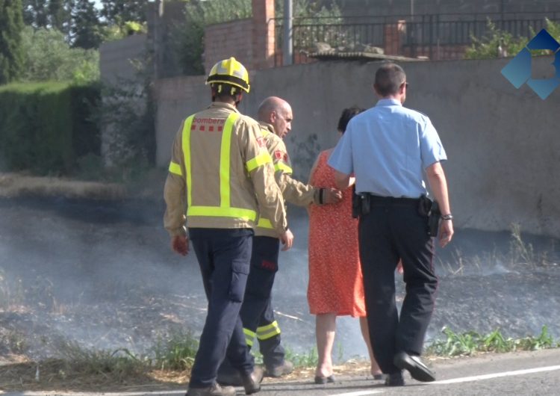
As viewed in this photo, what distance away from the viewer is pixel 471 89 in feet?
93.2

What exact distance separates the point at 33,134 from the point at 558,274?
38.6m

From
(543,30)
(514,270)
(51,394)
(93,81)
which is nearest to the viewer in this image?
(51,394)

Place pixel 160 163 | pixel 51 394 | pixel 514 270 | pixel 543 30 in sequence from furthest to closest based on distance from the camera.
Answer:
pixel 160 163, pixel 543 30, pixel 514 270, pixel 51 394

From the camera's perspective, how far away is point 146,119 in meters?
47.8

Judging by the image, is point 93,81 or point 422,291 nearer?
point 422,291

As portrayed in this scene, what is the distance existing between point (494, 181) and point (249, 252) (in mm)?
16683

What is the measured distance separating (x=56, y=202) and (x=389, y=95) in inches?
1315

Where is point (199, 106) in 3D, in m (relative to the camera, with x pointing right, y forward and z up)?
(-1.62, 42.70, 1.84)

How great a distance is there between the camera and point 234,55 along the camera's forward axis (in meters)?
40.1

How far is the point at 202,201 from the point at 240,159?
0.31m

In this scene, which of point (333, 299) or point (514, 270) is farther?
point (514, 270)

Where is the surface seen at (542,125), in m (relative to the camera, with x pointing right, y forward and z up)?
(3.27, 26.42, 0.91)

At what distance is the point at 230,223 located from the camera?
439 inches

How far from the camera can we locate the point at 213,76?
11.5 meters

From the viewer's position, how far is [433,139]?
39.3 ft

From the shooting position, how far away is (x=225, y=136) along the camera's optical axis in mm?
11176

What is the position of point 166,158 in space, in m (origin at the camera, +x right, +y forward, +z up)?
(-2.50, 46.46, 0.86)

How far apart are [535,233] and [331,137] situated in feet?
27.0

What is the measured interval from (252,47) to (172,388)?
27.4 metres

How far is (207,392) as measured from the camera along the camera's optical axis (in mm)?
11068

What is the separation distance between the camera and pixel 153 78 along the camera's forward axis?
4797cm

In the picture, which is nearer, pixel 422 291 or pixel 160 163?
pixel 422 291
